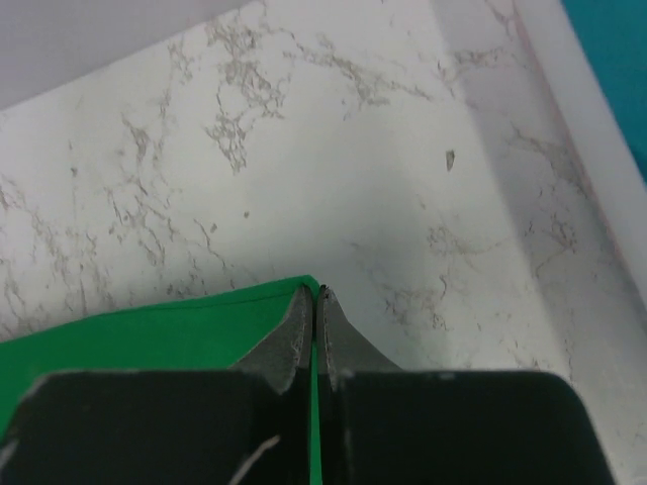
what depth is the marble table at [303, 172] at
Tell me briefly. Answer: The marble table at [303, 172] sits about 27.6 centimetres away.
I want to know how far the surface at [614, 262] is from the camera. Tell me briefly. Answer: 21.6 centimetres, roughly.
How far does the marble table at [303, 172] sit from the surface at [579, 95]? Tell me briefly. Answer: Close to 17.3 centimetres.
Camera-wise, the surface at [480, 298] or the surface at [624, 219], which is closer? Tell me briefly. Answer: The surface at [624, 219] is closest.
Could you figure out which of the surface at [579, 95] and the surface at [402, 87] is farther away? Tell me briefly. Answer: Probably the surface at [402, 87].
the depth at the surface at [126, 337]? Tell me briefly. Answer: The depth is 26.5 centimetres.
